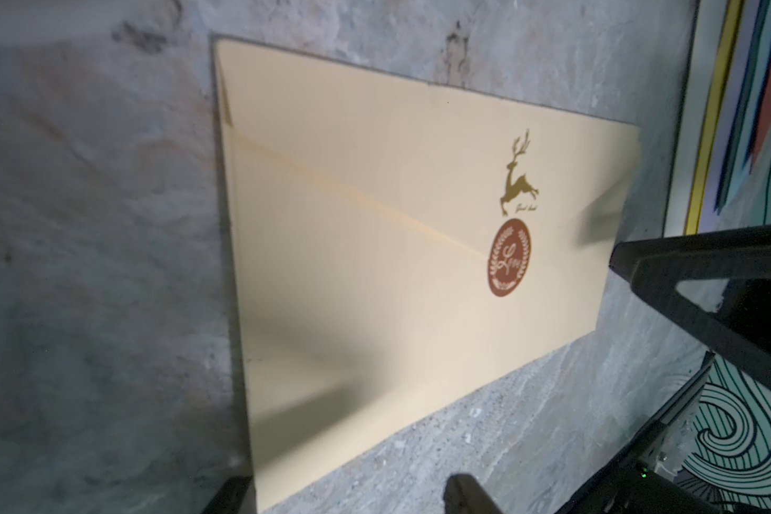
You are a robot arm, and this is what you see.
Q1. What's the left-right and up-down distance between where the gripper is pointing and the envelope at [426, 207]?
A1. right 0.024 m / up 0.058 m

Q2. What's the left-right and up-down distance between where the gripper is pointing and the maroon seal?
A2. right 0.066 m / up 0.035 m

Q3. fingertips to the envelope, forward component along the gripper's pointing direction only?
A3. 0.050 m

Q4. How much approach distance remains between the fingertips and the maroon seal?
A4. 0.075 m

